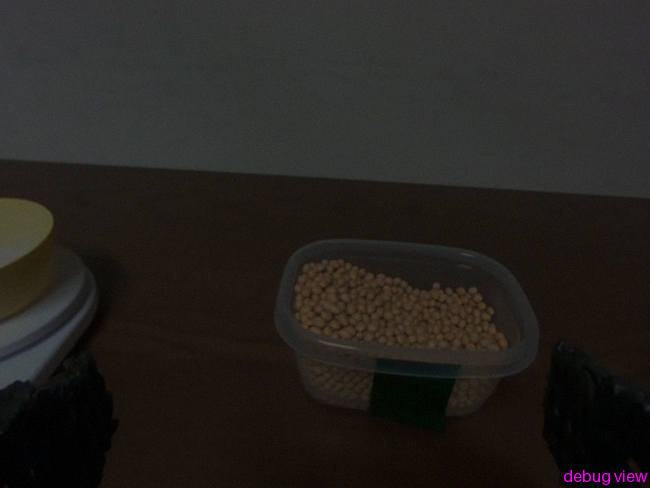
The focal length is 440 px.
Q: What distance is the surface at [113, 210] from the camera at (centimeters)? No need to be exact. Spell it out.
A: Fifty-one centimetres
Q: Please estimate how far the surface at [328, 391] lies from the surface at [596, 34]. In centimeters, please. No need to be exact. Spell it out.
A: Fifty-two centimetres
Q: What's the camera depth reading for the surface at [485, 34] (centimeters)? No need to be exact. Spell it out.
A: Fifty-two centimetres
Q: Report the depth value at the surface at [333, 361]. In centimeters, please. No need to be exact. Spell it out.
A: Twenty-four centimetres
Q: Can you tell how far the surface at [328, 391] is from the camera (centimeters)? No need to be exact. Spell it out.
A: Twenty-eight centimetres
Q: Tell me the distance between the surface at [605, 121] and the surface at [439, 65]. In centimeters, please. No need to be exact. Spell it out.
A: Twenty-three centimetres
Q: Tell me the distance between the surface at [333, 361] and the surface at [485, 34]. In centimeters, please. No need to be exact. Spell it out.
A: Forty-six centimetres
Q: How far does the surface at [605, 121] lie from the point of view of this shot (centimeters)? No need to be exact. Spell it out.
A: Fifty-seven centimetres
